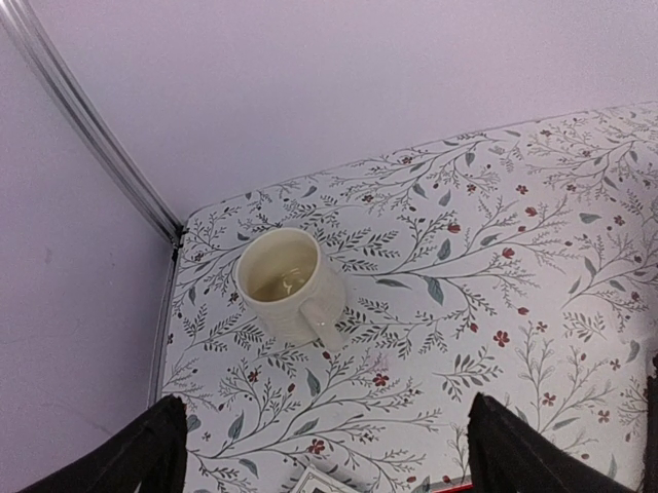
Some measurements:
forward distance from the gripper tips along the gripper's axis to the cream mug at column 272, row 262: 27.3 cm.
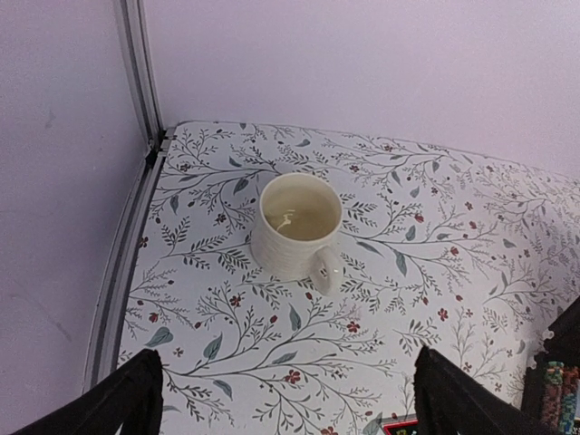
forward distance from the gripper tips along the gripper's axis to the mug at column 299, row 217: 28.1 cm.
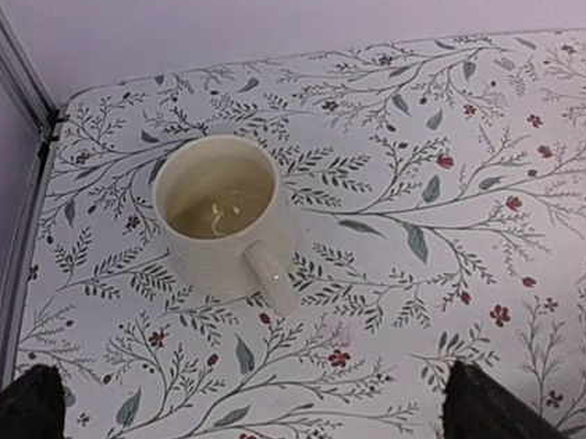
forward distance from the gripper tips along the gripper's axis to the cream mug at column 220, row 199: 27.2 cm.
